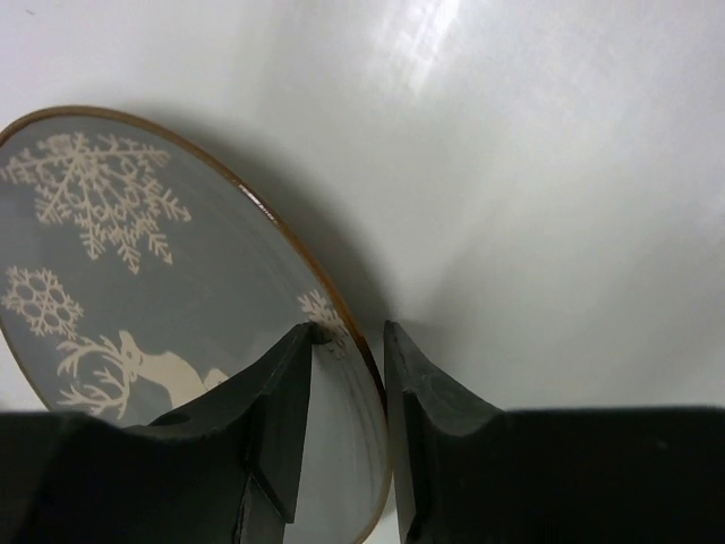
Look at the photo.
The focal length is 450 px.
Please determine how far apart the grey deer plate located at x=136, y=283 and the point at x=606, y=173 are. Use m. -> 0.173 metres
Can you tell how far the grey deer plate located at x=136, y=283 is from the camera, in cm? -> 18.4 centimetres
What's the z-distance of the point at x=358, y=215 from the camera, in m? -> 0.141 metres
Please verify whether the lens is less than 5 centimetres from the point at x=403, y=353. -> nope
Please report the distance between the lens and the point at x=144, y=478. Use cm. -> 4.3 centimetres
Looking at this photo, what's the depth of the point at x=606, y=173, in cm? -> 11.0 centimetres
